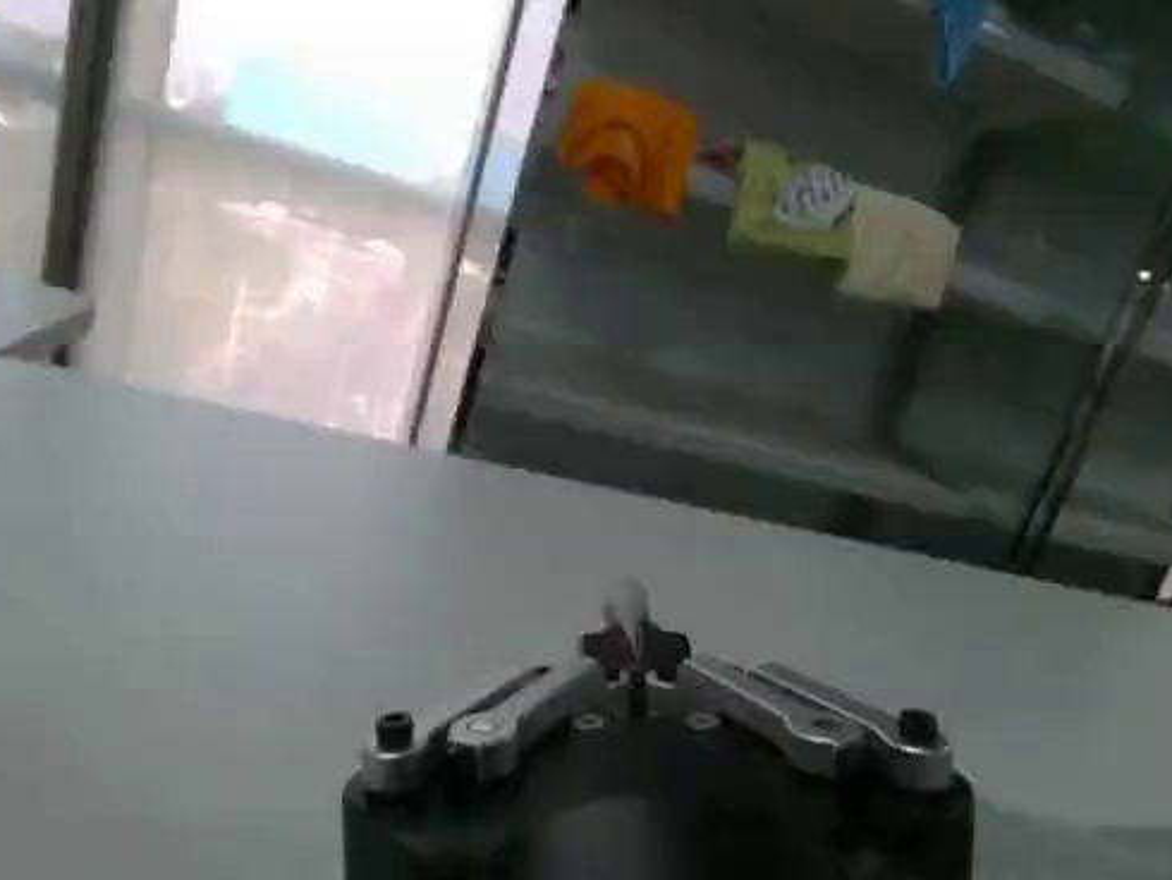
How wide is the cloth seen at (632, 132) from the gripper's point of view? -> 18.2 cm.
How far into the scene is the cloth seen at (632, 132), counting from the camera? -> 103.6 cm.
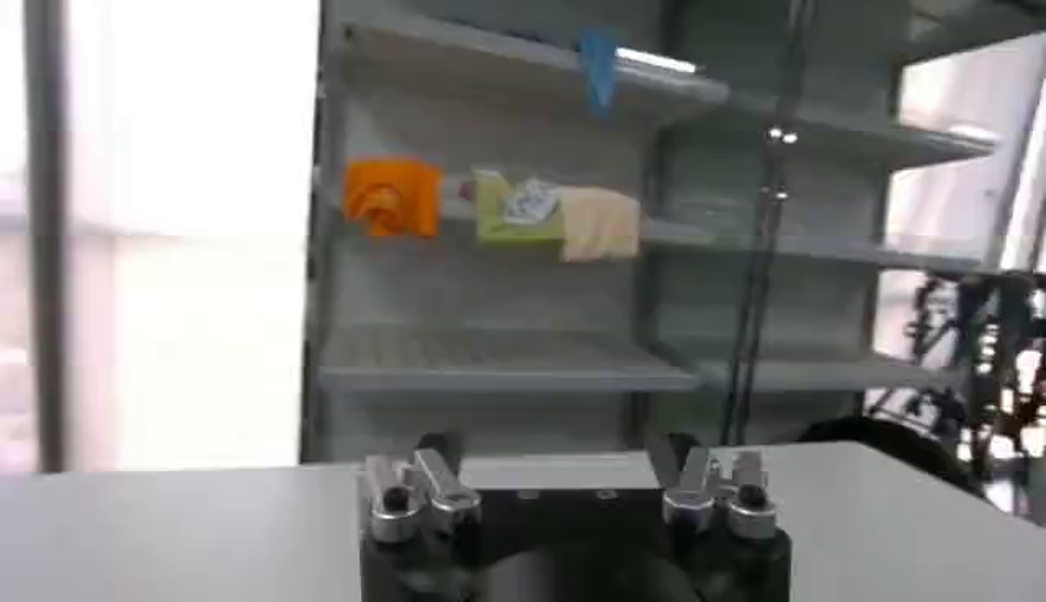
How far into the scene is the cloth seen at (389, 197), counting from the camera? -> 104.5 cm.
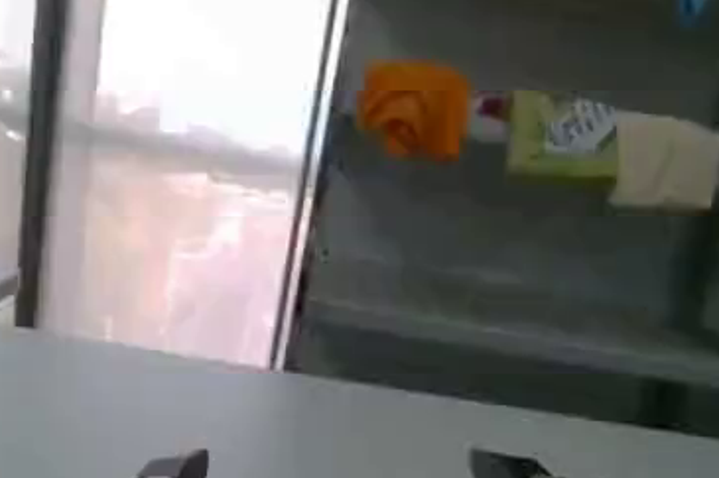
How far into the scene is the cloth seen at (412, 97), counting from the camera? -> 107.6 cm.
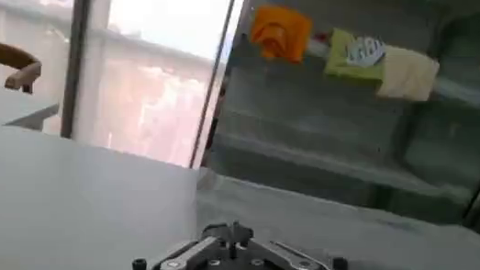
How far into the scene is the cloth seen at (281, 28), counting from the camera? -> 92.6 cm.
